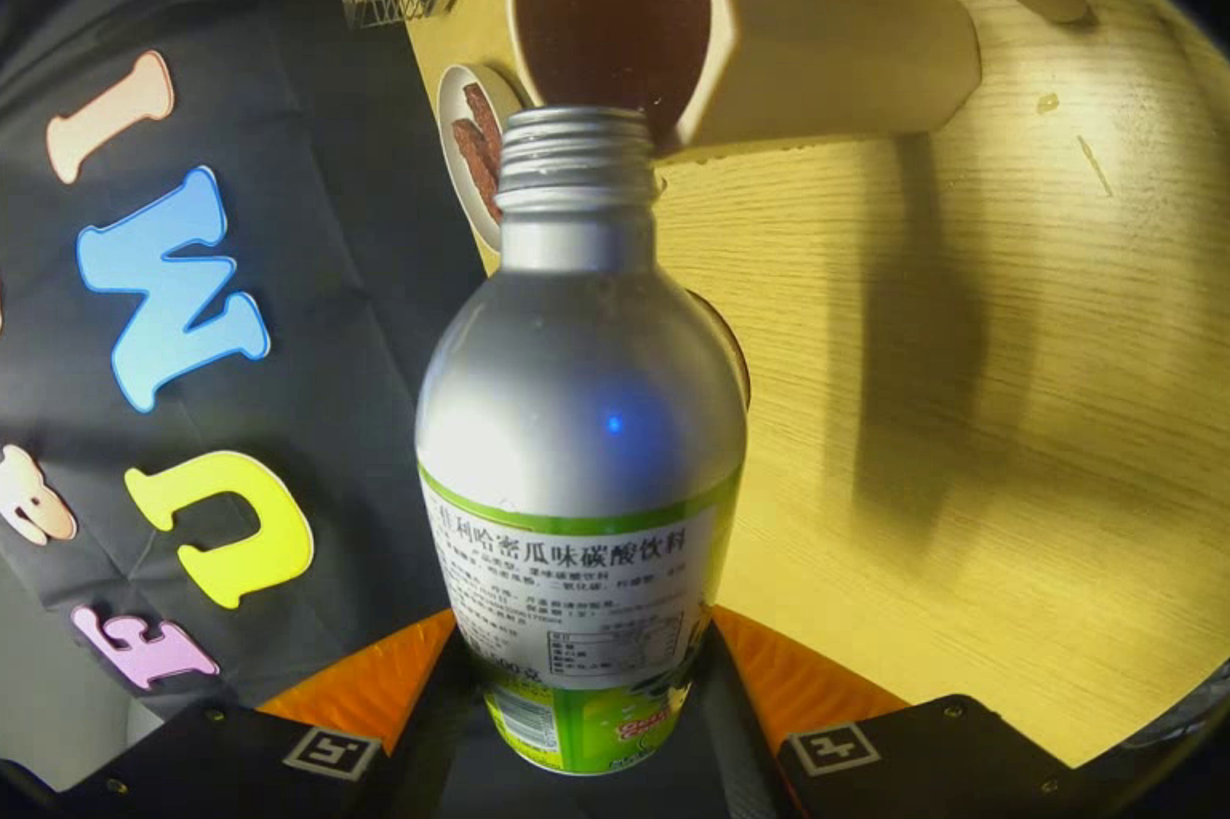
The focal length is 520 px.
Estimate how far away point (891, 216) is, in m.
0.163
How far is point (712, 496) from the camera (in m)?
0.088
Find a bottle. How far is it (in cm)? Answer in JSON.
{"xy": [581, 437], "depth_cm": 7.6}
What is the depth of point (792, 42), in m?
0.068
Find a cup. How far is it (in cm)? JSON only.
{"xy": [744, 29], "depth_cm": 6.3}
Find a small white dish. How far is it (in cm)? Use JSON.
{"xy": [467, 72], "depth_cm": 34.6}
